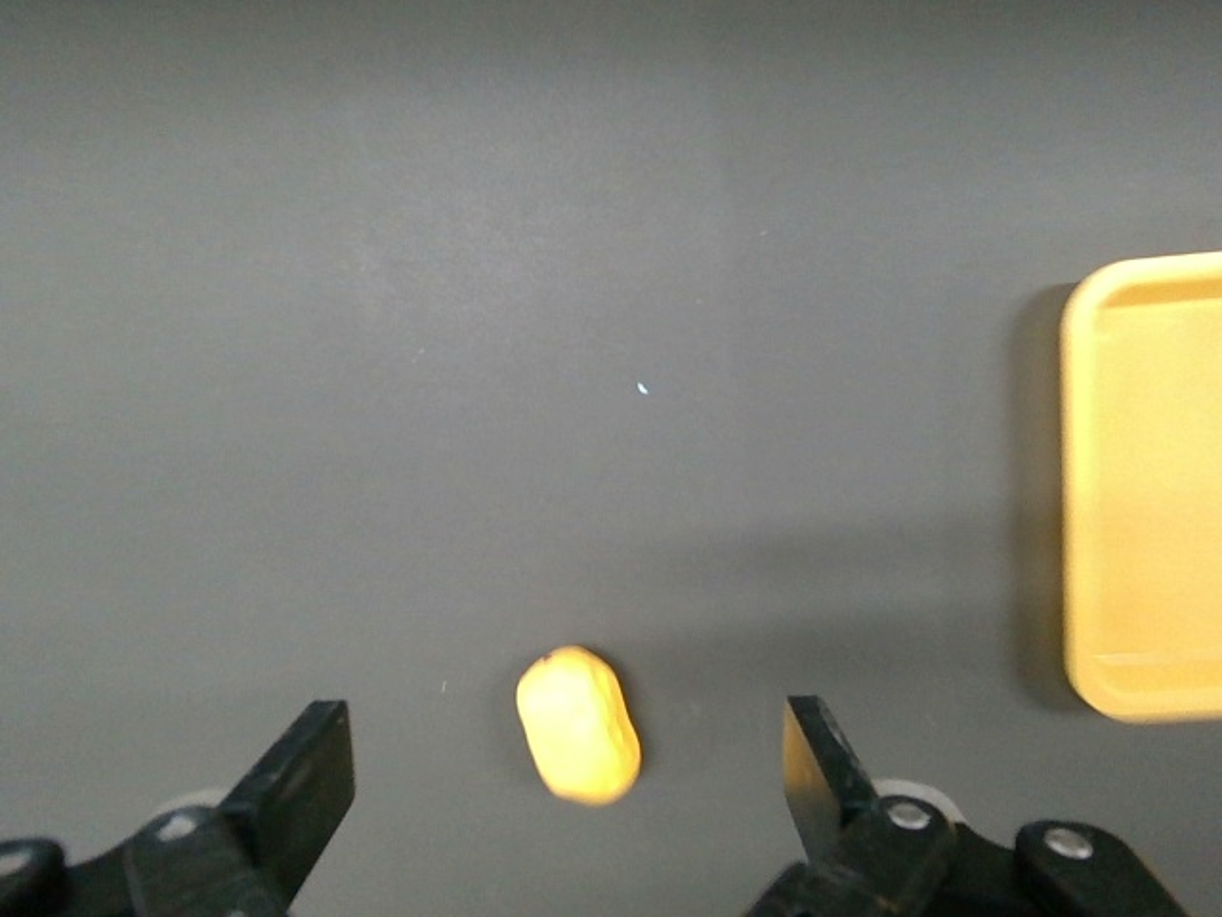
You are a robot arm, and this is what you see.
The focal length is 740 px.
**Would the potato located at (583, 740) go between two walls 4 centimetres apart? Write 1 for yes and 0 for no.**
0

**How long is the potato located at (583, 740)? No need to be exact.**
About 9 centimetres.

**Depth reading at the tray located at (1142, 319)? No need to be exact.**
About 43 centimetres.

